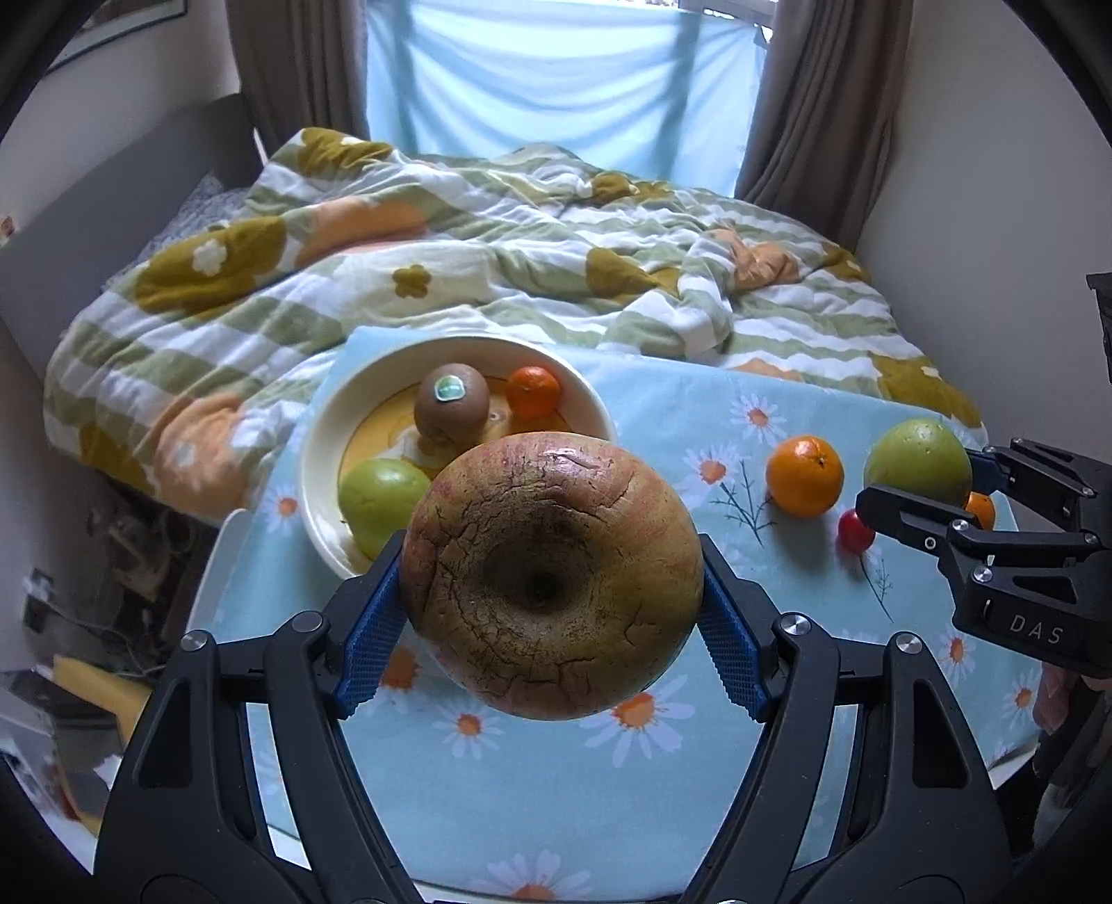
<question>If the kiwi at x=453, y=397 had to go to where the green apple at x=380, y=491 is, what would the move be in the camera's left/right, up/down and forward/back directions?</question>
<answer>Left: 3 centimetres, down: 5 centimetres, back: 6 centimetres</answer>
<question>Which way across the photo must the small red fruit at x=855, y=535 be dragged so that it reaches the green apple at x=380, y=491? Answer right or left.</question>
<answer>Left</answer>
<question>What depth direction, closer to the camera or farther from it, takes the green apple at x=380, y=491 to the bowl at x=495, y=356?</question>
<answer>Farther</answer>
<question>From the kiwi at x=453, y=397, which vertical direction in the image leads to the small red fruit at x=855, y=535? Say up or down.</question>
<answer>Down</answer>
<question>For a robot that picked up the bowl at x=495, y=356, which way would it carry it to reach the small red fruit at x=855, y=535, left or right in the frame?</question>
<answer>Right</answer>
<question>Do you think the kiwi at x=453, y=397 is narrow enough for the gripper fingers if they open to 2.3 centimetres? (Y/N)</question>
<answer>N</answer>
